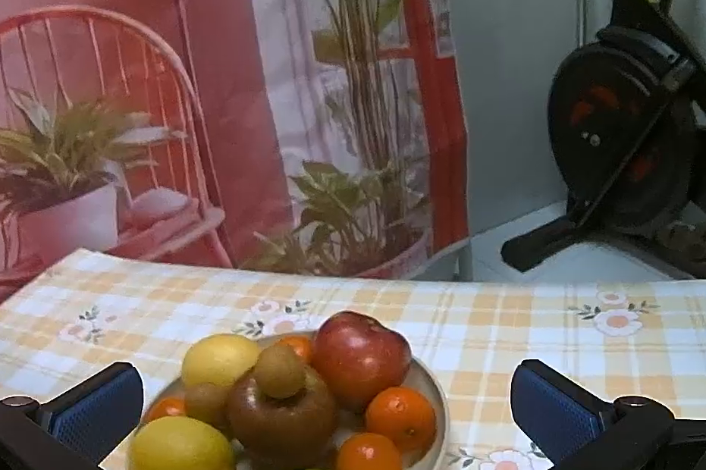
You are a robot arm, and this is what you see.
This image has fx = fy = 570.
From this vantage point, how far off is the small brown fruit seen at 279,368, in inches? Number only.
11.4

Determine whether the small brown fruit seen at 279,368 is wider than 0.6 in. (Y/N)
Y.

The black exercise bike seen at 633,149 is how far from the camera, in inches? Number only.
45.2

